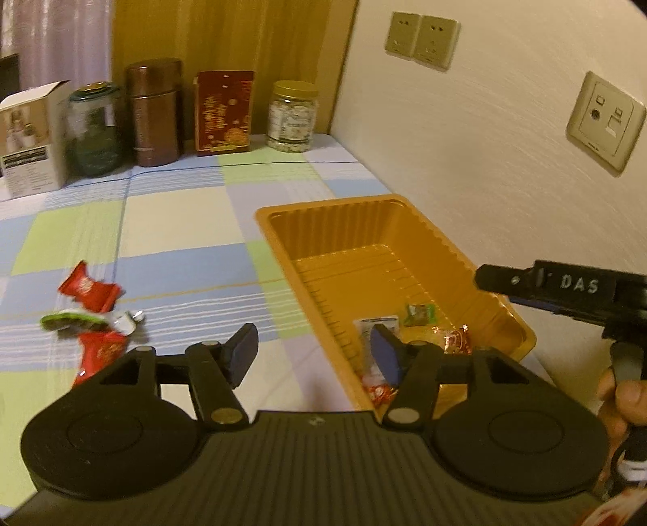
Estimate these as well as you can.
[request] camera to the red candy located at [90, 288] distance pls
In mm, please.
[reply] 255 millimetres
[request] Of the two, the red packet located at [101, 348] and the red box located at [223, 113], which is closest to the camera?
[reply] the red packet
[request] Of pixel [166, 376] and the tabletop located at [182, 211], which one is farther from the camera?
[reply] the tabletop located at [182, 211]
